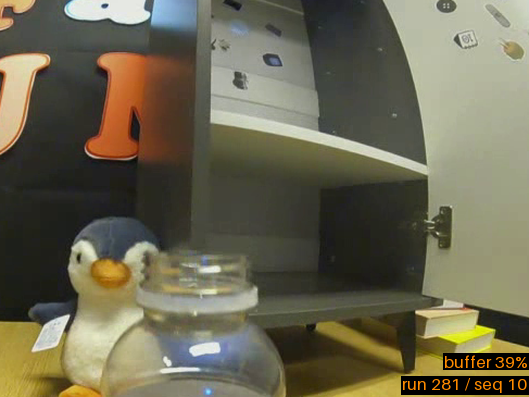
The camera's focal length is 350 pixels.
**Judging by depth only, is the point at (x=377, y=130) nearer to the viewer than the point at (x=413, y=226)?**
No

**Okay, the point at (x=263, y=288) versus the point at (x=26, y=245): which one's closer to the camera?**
The point at (x=263, y=288) sits closer.

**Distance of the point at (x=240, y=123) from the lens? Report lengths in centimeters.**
It's about 34 cm away.

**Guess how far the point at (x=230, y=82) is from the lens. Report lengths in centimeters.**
Estimated at 69 cm.

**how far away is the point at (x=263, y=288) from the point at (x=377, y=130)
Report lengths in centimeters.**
Roughly 39 cm in a straight line.

